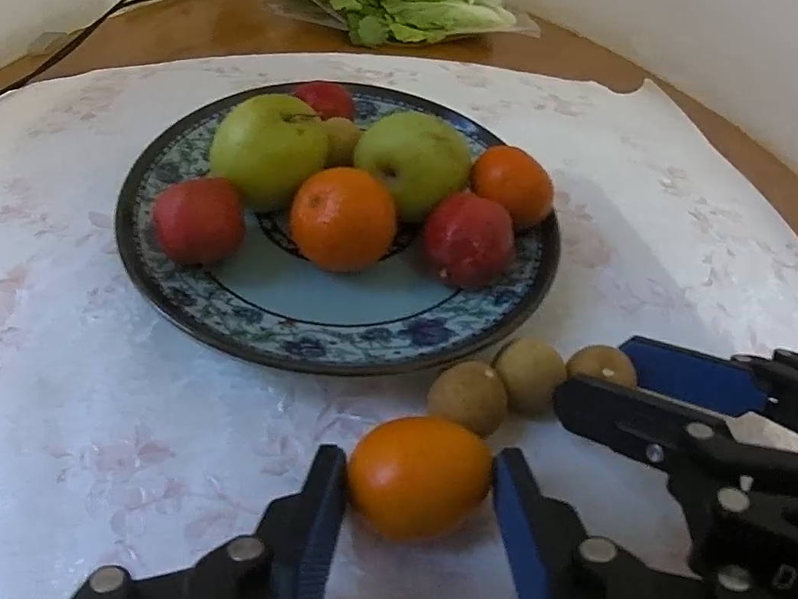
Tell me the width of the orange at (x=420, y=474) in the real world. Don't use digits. Three centimetres
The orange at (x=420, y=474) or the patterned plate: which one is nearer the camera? The orange
